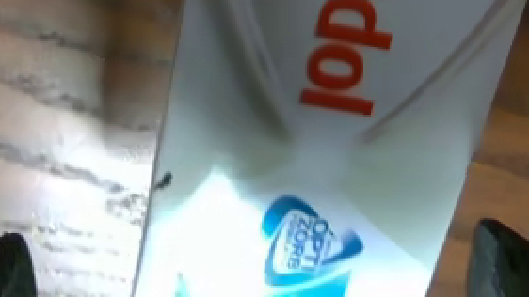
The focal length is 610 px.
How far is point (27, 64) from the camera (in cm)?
11.8
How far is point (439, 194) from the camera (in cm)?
9.9
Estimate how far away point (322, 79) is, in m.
0.09
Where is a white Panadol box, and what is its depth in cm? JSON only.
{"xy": [373, 46], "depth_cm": 9.0}
